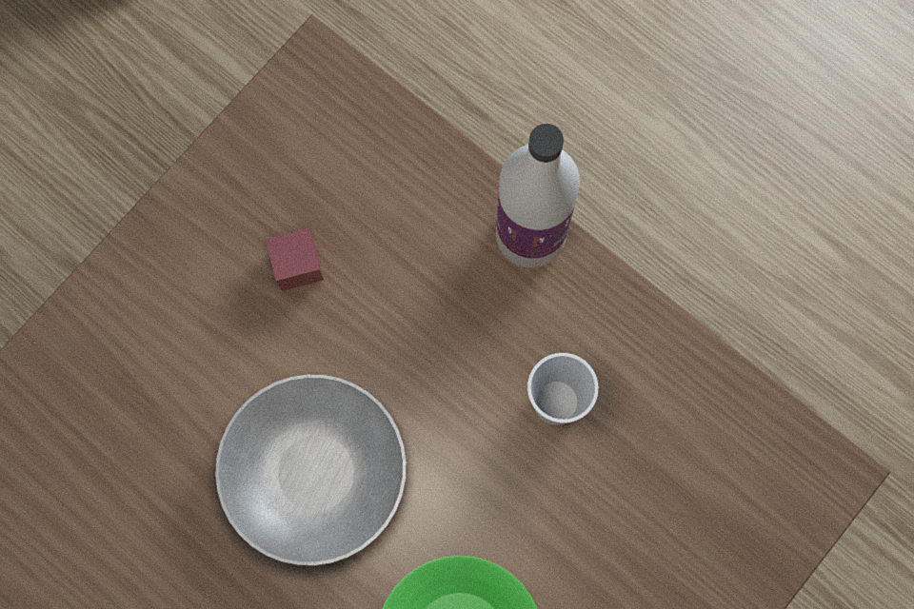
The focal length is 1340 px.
From where the picture was taken, the bowl at 310,469 is about 1.40 meters away.
Between the bottle at 536,199 and the bowl at 310,469, the distance is 0.38 meters.
The distance between the lens and the block at 294,259 is 1.40 meters.
The estimated depth of the cup at 562,388 from the camera is 1.42 meters.
